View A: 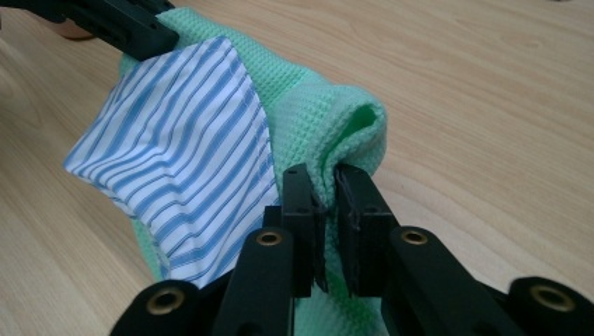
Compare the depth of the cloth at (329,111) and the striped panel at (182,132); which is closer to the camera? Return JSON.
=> {"value": "cloth"}
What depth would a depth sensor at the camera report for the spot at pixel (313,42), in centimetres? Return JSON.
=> {"value_cm": 26}
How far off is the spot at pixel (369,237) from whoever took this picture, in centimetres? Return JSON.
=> {"value_cm": 7}
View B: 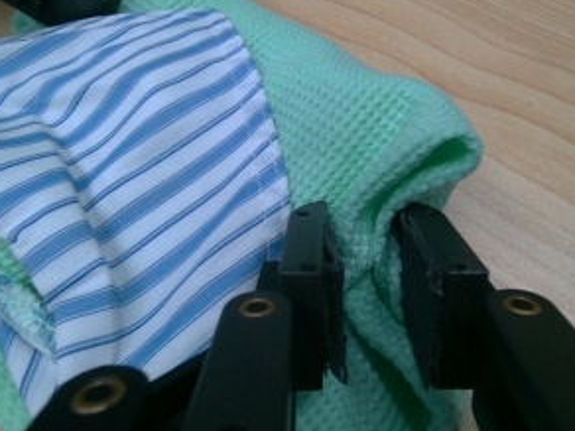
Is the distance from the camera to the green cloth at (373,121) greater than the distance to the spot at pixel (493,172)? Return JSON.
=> {"value": false}
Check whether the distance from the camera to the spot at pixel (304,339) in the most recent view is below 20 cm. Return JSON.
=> {"value": true}
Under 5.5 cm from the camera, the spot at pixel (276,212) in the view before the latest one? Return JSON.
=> {"value": false}
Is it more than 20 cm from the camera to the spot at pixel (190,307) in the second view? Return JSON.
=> {"value": false}
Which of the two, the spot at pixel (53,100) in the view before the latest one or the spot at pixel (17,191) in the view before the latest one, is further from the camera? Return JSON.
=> {"value": "spot at pixel (53,100) in the view before the latest one"}
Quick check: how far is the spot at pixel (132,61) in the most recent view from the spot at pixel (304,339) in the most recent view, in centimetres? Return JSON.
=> {"value_cm": 9}
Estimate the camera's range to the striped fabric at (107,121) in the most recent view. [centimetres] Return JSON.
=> {"value_cm": 11}
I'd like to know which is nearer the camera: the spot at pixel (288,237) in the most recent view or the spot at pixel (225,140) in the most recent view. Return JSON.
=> {"value": "spot at pixel (288,237) in the most recent view"}
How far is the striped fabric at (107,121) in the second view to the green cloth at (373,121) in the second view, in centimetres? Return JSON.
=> {"value_cm": 6}
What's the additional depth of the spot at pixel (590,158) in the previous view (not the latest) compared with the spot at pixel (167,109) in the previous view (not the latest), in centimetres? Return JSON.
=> {"value_cm": 5}
